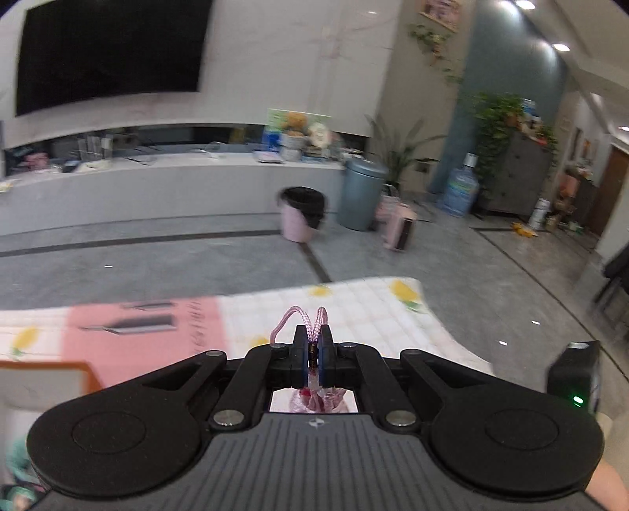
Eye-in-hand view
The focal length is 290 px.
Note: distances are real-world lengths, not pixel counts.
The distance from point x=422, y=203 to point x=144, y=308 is 2.39 metres.
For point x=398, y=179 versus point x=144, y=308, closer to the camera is point x=144, y=308.
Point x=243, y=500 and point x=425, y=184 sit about 2.64 metres from each other.
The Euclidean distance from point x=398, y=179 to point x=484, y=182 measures 1.06 metres.
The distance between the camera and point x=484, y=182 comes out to 2.35 metres.
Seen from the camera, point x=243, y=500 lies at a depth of 0.04 metres.
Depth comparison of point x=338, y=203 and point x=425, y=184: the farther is point x=425, y=184.
